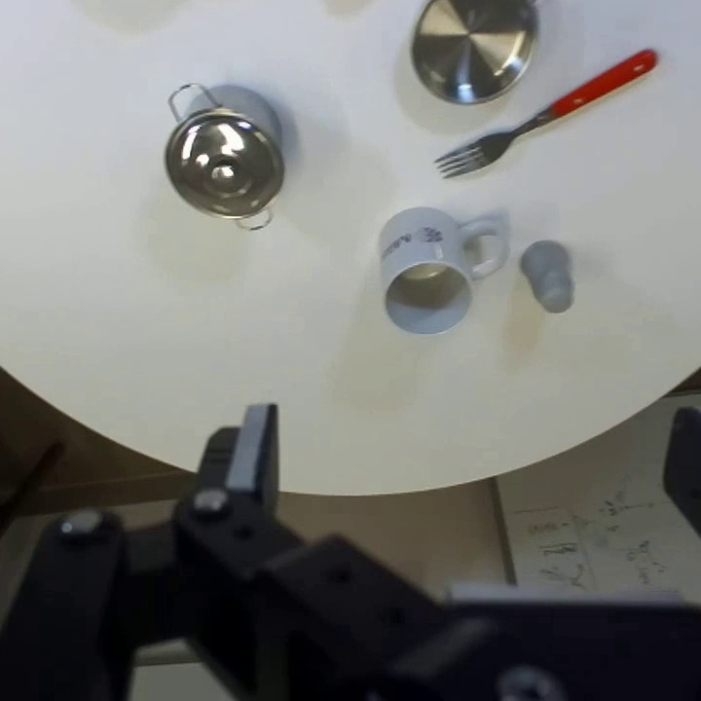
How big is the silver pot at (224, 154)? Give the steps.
Actual span ≈ 10.6 cm
Edge pixels: (220, 217), (230, 86)
Span in the image = √((230 - 220)² + (217 - 86)²) = 131 px
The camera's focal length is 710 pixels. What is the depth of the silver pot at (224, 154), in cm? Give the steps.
Distance = focal length · actual span / span in the image = 710 · 10.6 / 131 = 57.5 cm
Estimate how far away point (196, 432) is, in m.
0.844
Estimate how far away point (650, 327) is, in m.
0.731
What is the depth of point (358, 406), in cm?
81.1
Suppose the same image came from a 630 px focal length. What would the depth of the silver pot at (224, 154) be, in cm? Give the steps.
Distance = focal length · actual span / span in the image = 630 · 10.6 / 131 = 51.0 cm
